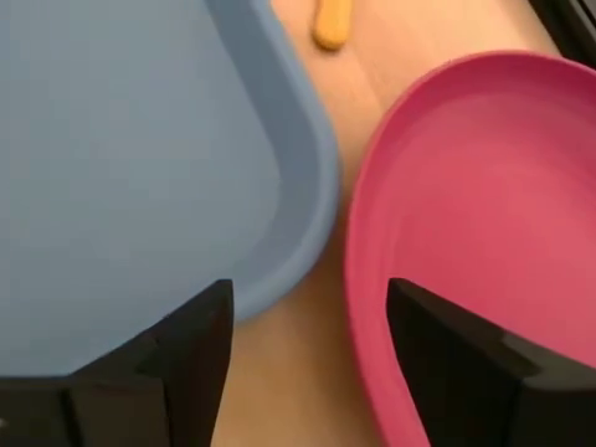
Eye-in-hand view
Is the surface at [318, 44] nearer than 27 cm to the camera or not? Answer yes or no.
Yes.
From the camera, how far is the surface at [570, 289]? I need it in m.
0.206 m.
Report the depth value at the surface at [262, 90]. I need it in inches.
6.7 in.
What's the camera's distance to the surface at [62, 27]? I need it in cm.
15.5 cm.
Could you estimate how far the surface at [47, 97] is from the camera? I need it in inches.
5.7 in.
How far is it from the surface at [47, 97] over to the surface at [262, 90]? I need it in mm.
83 mm.
